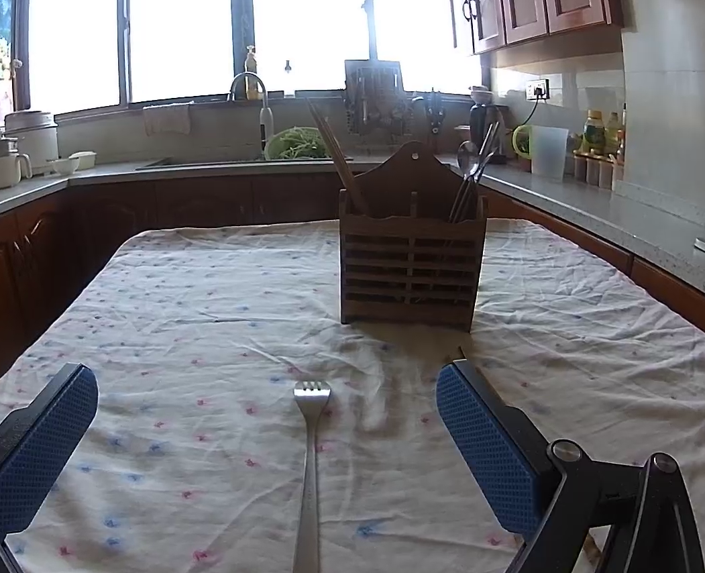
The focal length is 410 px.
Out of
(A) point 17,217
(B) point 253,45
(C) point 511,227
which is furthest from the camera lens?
(B) point 253,45

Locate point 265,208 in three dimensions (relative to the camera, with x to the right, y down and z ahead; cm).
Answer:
(-29.8, -27.1, 139.8)

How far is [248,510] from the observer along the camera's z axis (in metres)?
0.212

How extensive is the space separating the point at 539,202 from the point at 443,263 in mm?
622

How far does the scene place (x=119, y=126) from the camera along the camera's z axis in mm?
1675

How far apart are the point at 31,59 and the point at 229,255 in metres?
2.229

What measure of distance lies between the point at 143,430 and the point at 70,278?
1.378 meters

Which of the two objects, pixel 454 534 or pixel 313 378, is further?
pixel 313 378

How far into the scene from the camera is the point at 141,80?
178.7 cm

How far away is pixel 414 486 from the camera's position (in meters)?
0.239

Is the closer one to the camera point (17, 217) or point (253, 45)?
point (17, 217)

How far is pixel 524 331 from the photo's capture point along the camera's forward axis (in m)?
0.422

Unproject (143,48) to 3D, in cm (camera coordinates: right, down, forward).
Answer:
(-105.8, -126.4, 172.2)

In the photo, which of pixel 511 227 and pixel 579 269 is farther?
pixel 511 227

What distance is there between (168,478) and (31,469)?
0.192m

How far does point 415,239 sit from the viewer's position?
15.76 inches

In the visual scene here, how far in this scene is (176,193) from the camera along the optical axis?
1325 millimetres

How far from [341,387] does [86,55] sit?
2.337 metres

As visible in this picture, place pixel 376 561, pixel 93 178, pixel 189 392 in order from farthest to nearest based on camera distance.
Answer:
pixel 93 178
pixel 189 392
pixel 376 561

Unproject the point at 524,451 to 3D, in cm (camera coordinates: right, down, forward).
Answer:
(3.5, 3.3, 7.3)

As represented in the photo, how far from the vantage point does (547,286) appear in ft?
1.738

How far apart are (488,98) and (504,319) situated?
6.278ft

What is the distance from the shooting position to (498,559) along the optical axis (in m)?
0.183
